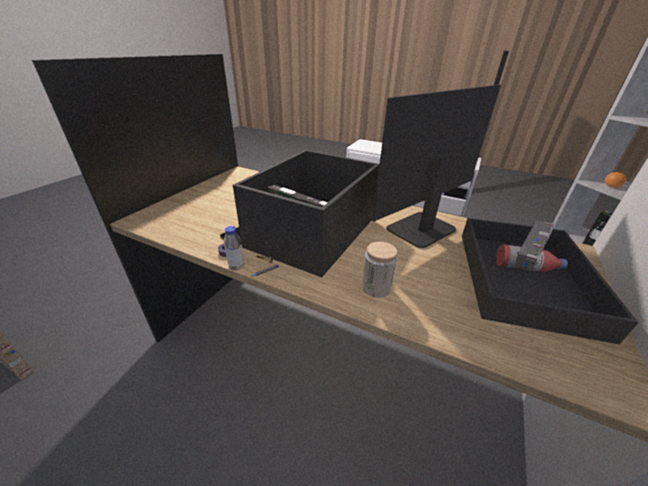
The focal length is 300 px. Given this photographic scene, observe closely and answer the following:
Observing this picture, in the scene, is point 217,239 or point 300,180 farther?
point 300,180

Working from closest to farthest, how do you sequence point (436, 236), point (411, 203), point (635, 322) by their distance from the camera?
point (635, 322), point (411, 203), point (436, 236)

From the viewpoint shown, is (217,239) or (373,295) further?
(217,239)

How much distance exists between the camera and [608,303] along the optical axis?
744 mm

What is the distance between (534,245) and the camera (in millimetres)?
869

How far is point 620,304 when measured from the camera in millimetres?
710

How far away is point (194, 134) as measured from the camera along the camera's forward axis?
1.32 meters

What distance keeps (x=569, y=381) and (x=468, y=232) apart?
0.49m

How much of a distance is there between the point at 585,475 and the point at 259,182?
45.58 inches

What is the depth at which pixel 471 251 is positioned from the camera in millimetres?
929

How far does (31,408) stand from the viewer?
1188mm

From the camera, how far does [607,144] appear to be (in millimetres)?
1506

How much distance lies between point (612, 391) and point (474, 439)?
0.68 metres

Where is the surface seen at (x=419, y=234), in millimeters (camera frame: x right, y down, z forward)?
(335, -30, 1068)

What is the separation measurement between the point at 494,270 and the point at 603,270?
13.77 inches

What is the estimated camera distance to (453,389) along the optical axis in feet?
4.25

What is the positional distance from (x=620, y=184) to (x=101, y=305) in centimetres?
271.6

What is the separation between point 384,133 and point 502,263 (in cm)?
53.1

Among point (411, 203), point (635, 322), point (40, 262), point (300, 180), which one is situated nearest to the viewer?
point (635, 322)

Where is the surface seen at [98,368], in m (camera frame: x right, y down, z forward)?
(-0.995, 0.552, 1.339)

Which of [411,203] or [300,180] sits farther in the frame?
[300,180]

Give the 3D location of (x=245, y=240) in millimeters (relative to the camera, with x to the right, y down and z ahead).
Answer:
(-252, -6, 969)

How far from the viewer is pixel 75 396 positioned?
1232 mm
